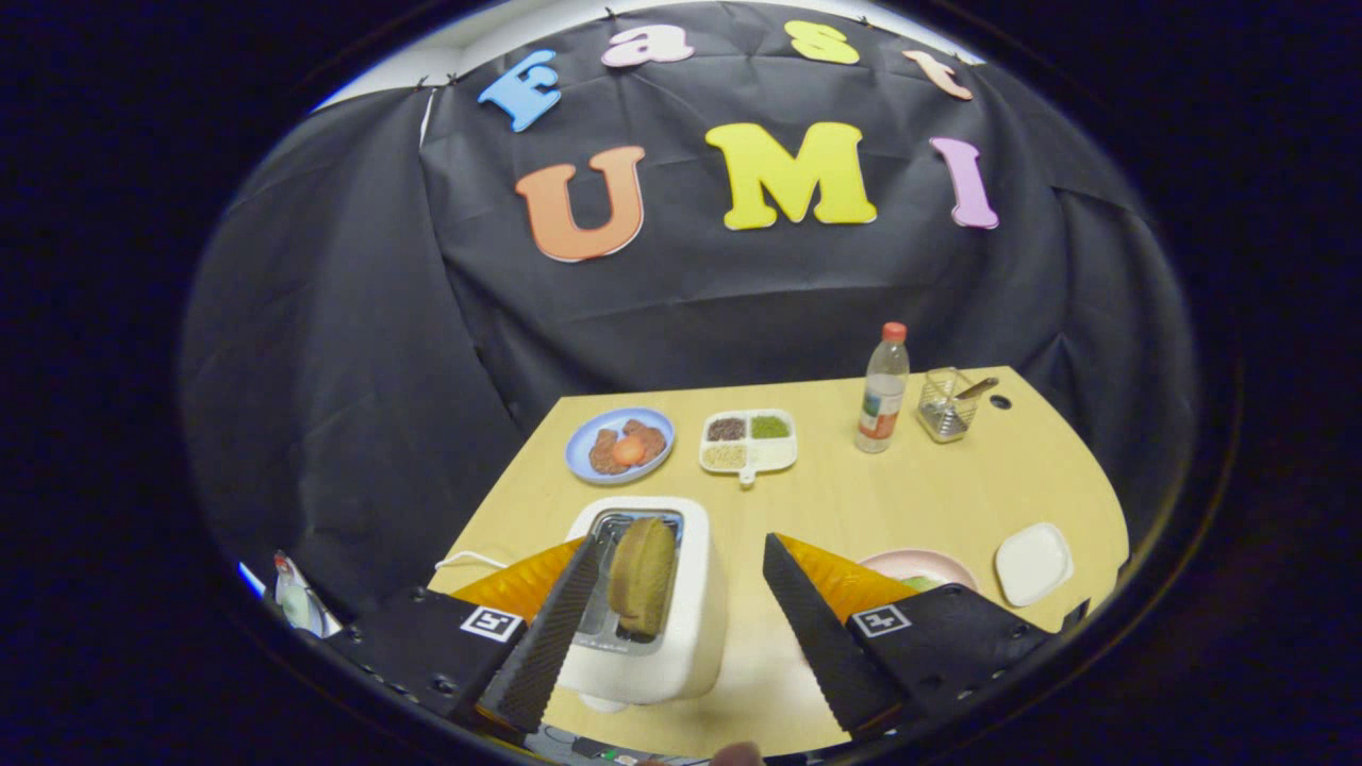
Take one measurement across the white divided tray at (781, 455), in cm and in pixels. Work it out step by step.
Real size ≈ 16.1 cm
Edge pixels: (699, 451), (797, 444)
Size in the image = √((797 - 699)² + (451 - 444)²) = 98 px
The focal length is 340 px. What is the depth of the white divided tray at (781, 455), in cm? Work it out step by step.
Depth = focal length · real size / size in the image = 340 · 16.1 / 98 = 55.9 cm
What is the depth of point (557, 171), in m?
0.61
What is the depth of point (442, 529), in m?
0.63
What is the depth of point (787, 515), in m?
0.42
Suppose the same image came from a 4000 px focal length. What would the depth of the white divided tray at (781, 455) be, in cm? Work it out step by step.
Depth = focal length · real size / size in the image = 4000 · 16.1 / 98 = 657.1 cm
